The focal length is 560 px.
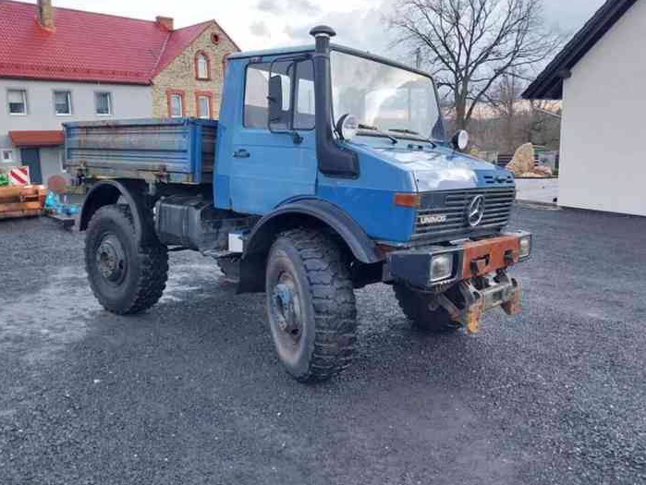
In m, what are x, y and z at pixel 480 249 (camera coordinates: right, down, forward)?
(1.18, 0.05, 4.19)

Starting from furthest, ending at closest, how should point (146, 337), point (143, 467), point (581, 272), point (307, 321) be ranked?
point (581, 272) → point (146, 337) → point (307, 321) → point (143, 467)

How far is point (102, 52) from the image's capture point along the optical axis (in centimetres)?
2728

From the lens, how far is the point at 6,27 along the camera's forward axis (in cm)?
2525

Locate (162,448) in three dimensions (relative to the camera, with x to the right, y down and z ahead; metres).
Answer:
(-1.02, 1.30, 3.55)

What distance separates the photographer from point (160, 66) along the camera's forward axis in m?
28.4

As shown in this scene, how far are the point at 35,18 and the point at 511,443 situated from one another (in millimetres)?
29977

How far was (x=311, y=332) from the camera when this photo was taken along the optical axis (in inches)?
165

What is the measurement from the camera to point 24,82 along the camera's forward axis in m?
24.0

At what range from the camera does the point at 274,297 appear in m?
4.62

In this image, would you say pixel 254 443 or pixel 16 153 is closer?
pixel 254 443

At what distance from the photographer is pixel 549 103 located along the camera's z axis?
44.5 meters

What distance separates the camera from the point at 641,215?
14087mm

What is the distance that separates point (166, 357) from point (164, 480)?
193 centimetres

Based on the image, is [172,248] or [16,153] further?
[16,153]

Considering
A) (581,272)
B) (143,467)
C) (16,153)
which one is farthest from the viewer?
(16,153)

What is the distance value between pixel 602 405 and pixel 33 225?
1287 cm

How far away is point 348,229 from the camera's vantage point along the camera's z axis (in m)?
4.09

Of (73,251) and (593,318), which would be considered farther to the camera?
(73,251)

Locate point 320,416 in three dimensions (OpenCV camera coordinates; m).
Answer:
(-0.02, 1.24, 4.02)

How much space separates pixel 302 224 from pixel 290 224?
136 mm

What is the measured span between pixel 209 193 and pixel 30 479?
3.07 m

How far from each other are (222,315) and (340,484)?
339 cm
